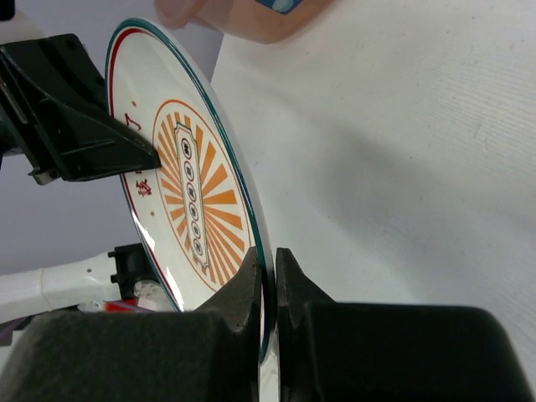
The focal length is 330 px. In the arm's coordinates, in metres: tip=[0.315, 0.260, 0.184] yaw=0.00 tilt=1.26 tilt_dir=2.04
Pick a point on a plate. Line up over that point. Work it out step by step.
Plate: pixel (196, 208)
Where the gripper would land: (465, 255)
Offset right in the image ≈ -0.072 m
Offset up in the image ≈ 0.030 m
Image right, in the arm's axes = (cos(yaw), sin(yaw)) = (cos(0.00), sin(0.00)) = (1.000, 0.000)
Image up, in the arm's axes = (-sin(yaw), cos(yaw)) = (0.000, 1.000)
Move = offset right * image right + offset up * image up = -0.072 * (1.000, 0.000) + 0.030 * (0.000, 1.000) = (-0.072, 0.030) m
New position = tip + move = (0.315, 0.260) + (-0.072, 0.030) = (0.243, 0.290) m
Length of the move = sqrt((-0.072)^2 + 0.030^2) = 0.078 m
Lined up already (within 0.02 m)? 0.078 >= 0.02, so no
